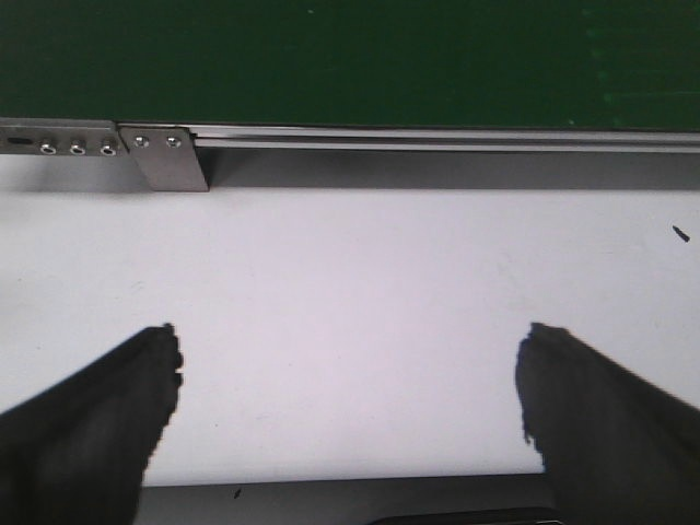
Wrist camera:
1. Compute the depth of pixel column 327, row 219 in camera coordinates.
32.7 cm
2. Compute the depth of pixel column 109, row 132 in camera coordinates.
25.4 cm
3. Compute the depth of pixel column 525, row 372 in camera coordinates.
10.8 cm
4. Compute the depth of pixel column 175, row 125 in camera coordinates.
26.0 cm
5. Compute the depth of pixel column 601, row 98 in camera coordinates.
29.9 cm
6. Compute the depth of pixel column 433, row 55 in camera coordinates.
29.2 cm
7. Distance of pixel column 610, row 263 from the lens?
35.0 cm
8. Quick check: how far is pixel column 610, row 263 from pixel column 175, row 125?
27.7 cm
